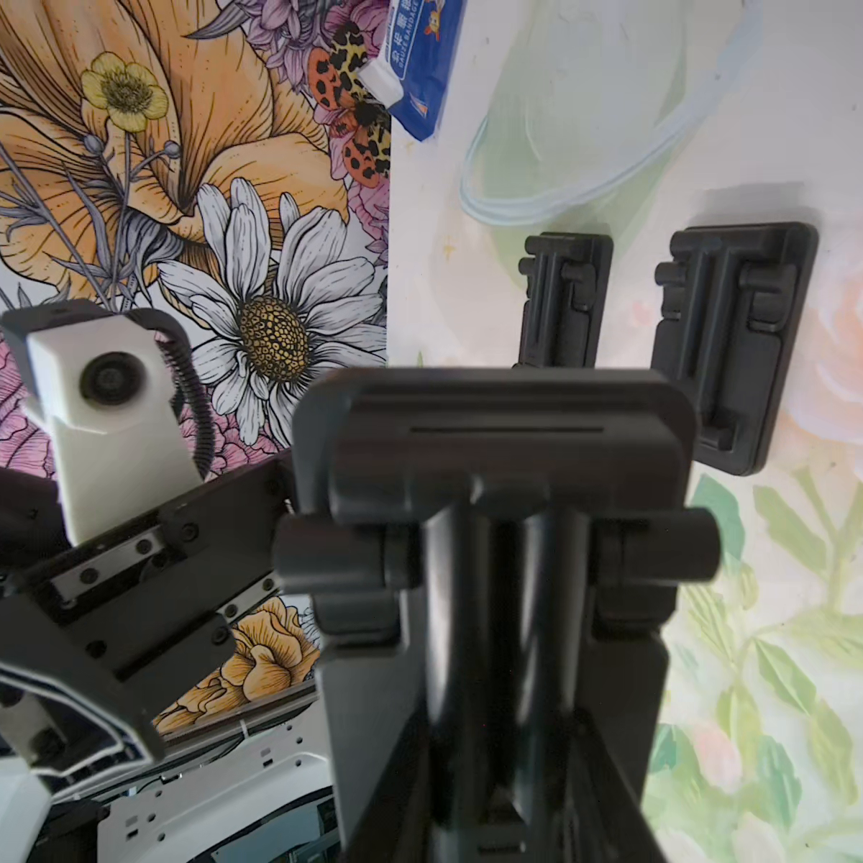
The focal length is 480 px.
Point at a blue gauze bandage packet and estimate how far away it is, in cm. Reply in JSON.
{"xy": [406, 76], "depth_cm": 44.3}
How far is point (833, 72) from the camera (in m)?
0.207
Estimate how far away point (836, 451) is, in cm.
22.4
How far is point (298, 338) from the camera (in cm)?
62.5
